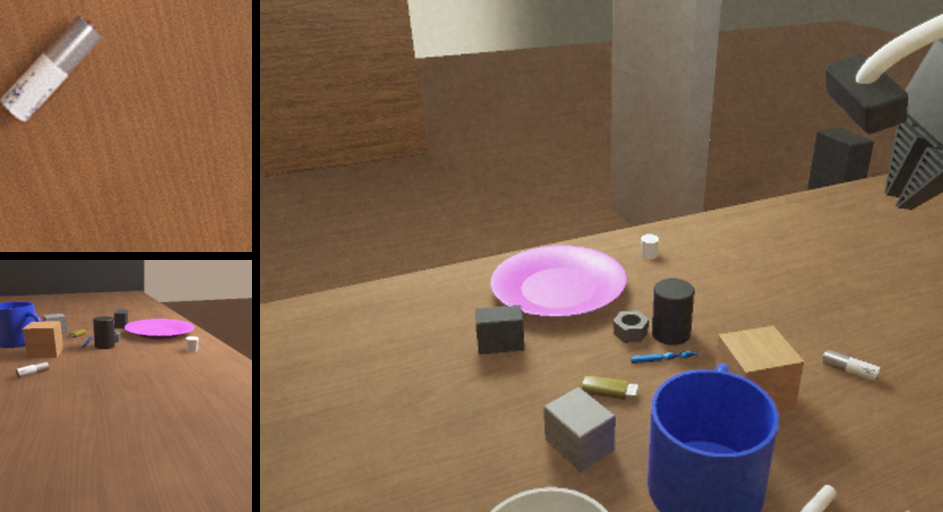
### Guess how far the battery at (51, 68) is from the lens. Answer in centimetres. No need to be exact. Just the number.
25

### What distance is the point at (81, 18) from the camera at (centimetres)? No need to be exact. Just the number.
25

### Does the point at (80, 26) appear closer to the camera than the point at (143, 205) in this picture? Answer yes or no.
yes

### At what distance from the camera does the point at (168, 225) appear (centimetres)? No need to be exact. Just the number.
29

### What is the true 3D distance from the point at (168, 225) to the battery at (51, 68) (centimetres)? No need to be exact. Just the number.
10

